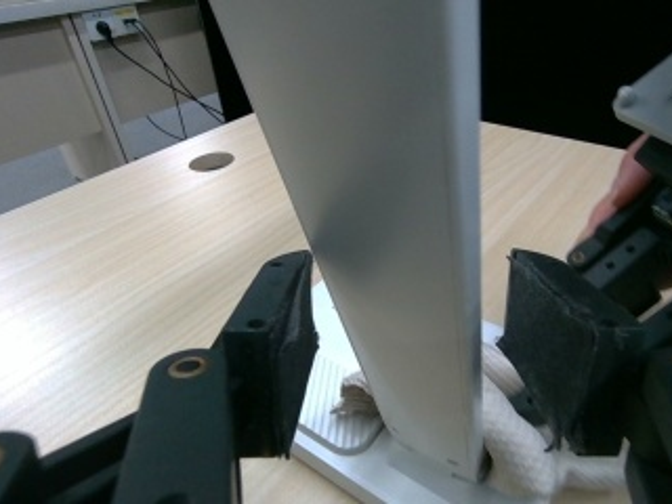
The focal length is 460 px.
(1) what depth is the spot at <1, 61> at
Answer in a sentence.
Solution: The depth at the spot at <1, 61> is 52.8 inches.
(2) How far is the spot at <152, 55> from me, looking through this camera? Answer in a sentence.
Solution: The spot at <152, 55> has a depth from the camera of 63.7 inches.
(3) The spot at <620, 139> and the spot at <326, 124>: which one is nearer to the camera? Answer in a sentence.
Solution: Looking at the spot at <620, 139> and the spot at <326, 124>, what sits nearer the lens is the spot at <326, 124>.
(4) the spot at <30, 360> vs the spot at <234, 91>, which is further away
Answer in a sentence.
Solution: Of the two, the spot at <30, 360> and the spot at <234, 91>, the farther is the spot at <234, 91>.
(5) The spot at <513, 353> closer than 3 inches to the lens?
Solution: no
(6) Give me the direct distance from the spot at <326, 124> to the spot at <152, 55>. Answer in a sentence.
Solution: Between the spot at <326, 124> and the spot at <152, 55>, the distance is 70.4 inches.
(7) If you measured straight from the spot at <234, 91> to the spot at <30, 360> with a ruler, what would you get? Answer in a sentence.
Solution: Between the spot at <234, 91> and the spot at <30, 360>, the distance is 56.9 inches.
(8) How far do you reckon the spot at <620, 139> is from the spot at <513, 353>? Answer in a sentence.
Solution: Measured in 3D, the distance from the spot at <620, 139> to the spot at <513, 353> is 46.6 inches.
